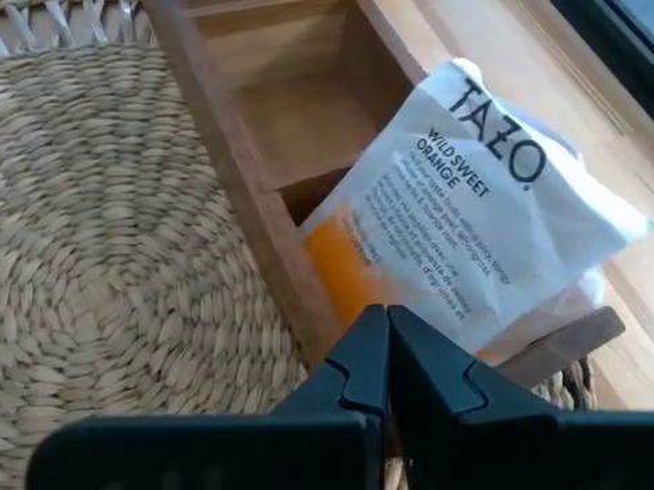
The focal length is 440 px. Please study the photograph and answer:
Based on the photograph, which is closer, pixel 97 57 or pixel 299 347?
pixel 299 347

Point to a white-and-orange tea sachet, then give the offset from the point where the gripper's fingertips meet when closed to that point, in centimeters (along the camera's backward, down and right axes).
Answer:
[459, 217], offset (0.1, -2.6, 1.6)

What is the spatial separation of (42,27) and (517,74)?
24.0 cm

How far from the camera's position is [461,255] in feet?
0.344

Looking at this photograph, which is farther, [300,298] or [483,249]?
[300,298]

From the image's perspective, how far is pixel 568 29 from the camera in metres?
0.272

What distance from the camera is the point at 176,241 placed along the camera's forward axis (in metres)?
0.172

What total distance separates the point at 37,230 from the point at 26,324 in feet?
0.116

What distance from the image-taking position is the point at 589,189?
0.093 metres

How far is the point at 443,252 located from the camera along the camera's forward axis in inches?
4.24

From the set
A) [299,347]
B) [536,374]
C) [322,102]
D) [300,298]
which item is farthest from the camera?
[322,102]

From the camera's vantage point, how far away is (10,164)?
17.8 cm

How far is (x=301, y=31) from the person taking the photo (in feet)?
0.600

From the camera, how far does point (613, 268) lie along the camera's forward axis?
0.644 feet

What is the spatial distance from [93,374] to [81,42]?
0.503 ft

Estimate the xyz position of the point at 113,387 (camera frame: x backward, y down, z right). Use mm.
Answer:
(-148, 46, -69)

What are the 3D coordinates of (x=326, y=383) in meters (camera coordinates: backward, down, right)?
(-0.068, 0.021, 0.000)

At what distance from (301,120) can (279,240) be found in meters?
0.085
